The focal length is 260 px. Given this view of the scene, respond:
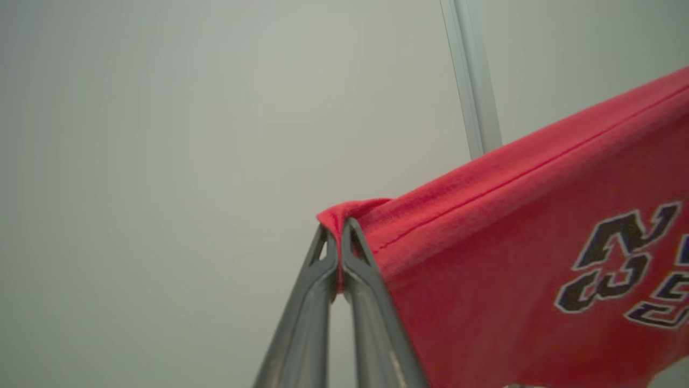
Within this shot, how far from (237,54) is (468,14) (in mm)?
391

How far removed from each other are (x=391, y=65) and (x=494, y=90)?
0.590 ft

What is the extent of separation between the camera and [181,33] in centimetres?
38.0

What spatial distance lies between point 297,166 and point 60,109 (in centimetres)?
34.3

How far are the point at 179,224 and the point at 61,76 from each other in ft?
0.867

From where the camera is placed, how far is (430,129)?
17.19 inches

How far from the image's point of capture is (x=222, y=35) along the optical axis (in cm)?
39.7

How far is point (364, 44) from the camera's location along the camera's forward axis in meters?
0.428

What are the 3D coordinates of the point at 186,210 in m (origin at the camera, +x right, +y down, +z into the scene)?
(-0.237, 0.010, 0.393)

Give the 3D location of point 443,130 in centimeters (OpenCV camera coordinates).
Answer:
(16.6, -12.4, 44.1)

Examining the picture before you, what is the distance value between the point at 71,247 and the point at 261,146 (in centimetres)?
32.0

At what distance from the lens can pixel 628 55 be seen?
47.5cm

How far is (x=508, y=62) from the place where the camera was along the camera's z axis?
17.21 inches

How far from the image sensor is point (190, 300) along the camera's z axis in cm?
41.3

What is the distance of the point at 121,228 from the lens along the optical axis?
382 millimetres

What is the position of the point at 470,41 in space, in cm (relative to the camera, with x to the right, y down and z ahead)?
(21.2, -27.4, 43.8)

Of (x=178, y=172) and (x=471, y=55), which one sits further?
(x=471, y=55)

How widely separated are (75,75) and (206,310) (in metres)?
0.391

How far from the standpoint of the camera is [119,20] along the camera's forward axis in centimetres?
35.4

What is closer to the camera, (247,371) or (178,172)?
(178,172)
